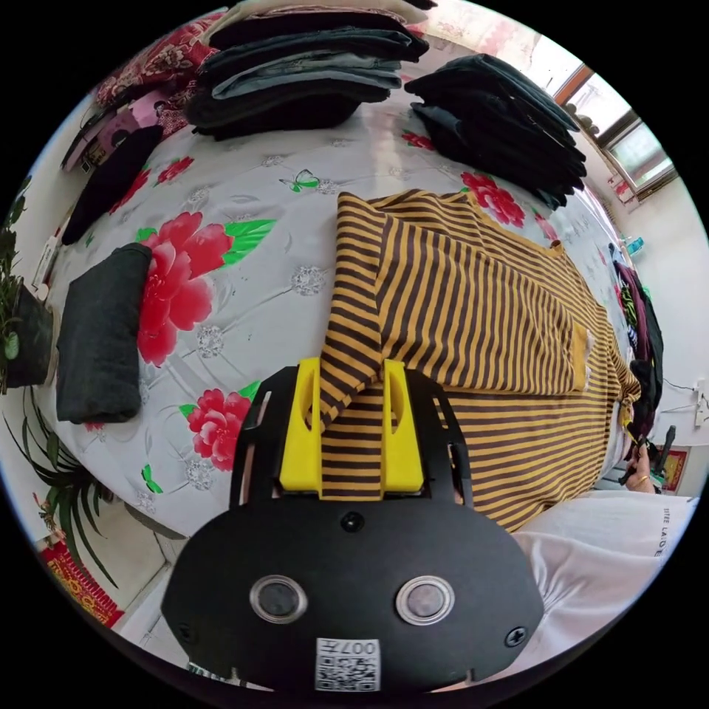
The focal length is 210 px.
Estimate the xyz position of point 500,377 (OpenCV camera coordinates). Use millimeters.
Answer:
(168, 20, 210)

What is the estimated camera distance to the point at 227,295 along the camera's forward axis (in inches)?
7.52

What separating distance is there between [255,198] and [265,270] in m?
0.12

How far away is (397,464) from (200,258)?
11.14 inches

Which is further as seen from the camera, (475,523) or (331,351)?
(331,351)

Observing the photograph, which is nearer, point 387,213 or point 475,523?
point 475,523

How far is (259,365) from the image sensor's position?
18.9cm

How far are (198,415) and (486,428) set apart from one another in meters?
0.32

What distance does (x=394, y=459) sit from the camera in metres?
0.07

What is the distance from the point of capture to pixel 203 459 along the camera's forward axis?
167mm

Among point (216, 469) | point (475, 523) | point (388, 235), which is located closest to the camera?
point (475, 523)

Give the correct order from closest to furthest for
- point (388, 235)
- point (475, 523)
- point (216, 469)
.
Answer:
point (475, 523), point (216, 469), point (388, 235)

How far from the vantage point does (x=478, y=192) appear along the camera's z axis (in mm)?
265

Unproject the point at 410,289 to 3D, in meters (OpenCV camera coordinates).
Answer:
(0.056, -0.072, 0.203)

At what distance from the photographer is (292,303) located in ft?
0.65

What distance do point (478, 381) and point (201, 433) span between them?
0.984ft

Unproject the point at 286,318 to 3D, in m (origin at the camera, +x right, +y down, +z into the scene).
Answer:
(-0.070, -0.041, 0.197)

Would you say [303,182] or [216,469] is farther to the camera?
[303,182]

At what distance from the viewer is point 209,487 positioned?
0.16 meters

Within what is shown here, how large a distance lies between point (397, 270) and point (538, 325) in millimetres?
227

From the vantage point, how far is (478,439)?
20.5 cm

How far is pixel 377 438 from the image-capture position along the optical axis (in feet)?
0.63

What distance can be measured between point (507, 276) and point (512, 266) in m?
0.04
